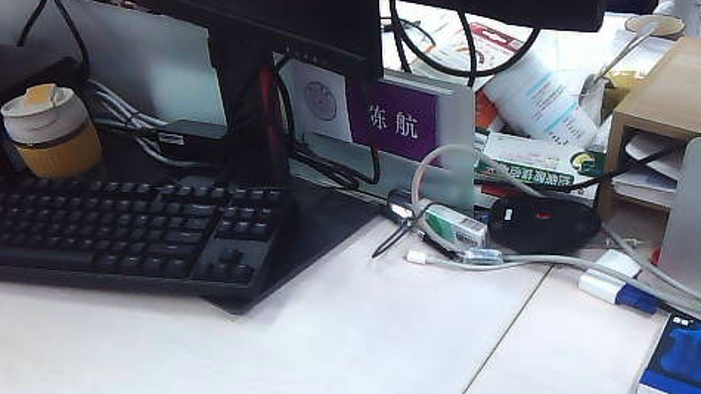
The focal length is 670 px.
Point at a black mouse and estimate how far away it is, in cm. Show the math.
Pixel: (526, 225)
Edges: (489, 225), (601, 225)
Span in the image = 601 − 489 = 112 px
Actual span ≈ 11.0 cm
Distance from the camera = focal length × actual span / span in the image = 670 × 11.0 / 112 = 65.8 cm
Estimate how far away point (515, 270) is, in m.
0.68
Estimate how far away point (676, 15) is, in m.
0.96
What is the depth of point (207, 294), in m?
0.65
